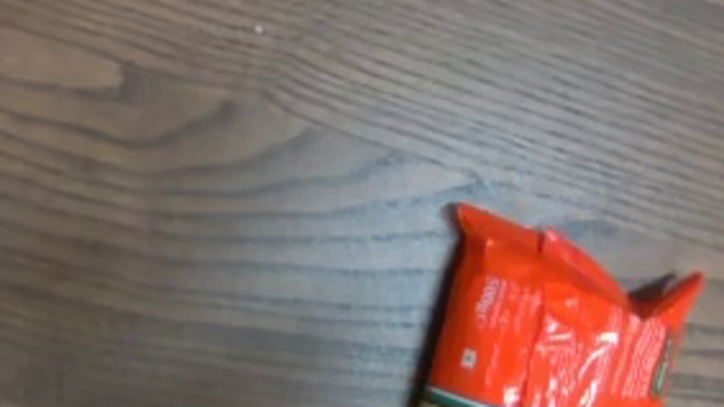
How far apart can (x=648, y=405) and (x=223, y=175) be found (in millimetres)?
165

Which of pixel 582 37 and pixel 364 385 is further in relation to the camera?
pixel 582 37

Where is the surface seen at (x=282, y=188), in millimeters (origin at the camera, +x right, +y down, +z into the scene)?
(-28, -5, 297)

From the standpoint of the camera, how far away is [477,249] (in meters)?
0.286

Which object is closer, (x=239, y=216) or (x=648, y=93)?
(x=239, y=216)

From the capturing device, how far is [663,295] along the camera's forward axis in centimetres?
31.3

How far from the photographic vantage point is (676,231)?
0.316 meters

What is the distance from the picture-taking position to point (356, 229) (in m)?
0.299

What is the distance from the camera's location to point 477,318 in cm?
27.5

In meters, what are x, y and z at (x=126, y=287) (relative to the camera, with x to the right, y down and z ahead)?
(-0.082, 0.030, 0.286)

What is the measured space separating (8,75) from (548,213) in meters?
0.196

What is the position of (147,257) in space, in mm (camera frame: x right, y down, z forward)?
(-75, 19, 288)

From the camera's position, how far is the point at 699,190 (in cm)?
31.8

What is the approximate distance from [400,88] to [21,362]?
0.536 ft

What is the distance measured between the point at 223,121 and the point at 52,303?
0.283 feet

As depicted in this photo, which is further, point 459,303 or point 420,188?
point 420,188

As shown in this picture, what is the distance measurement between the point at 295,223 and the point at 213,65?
0.062 metres

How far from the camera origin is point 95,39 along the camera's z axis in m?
0.292

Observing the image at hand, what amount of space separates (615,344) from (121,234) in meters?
0.171

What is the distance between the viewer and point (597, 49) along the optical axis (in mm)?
317

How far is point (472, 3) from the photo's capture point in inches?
12.27
